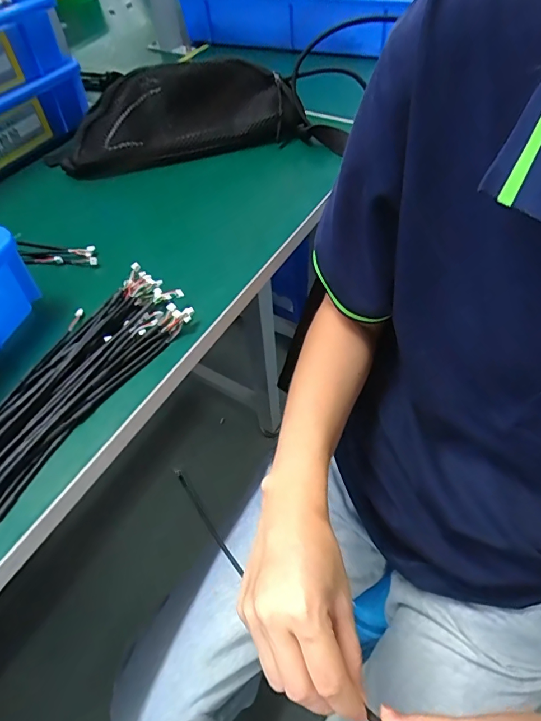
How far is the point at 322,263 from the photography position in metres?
0.365

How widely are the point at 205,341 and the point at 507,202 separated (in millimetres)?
239

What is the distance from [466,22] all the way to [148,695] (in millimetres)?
569

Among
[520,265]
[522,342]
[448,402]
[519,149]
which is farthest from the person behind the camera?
[448,402]

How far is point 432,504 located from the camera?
375 millimetres

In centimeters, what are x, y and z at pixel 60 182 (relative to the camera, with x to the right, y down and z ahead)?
(-25.3, -21.4, 52.1)

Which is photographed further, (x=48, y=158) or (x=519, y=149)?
(x=48, y=158)

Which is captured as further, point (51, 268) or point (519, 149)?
point (51, 268)

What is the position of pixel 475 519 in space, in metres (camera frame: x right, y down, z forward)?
(0.169, 0.131, 0.357)

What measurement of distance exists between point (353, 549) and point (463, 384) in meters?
0.251

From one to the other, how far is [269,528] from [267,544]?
0.011 meters

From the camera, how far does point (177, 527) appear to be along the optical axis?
3.709 ft

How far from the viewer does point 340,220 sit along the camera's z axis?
0.324 m

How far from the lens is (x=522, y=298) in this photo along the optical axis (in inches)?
9.63

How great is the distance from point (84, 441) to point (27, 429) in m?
0.038

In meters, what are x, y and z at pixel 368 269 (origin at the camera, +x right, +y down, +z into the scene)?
(0.072, -0.067, 0.317)

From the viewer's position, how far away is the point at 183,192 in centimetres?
51.4

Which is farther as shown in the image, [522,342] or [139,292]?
[139,292]

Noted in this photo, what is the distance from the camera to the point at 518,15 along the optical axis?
19.1 centimetres

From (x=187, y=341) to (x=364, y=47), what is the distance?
58.8cm

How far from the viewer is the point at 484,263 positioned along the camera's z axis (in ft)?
0.812

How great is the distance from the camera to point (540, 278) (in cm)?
23.0

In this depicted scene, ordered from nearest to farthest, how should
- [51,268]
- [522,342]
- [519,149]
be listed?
[519,149], [522,342], [51,268]
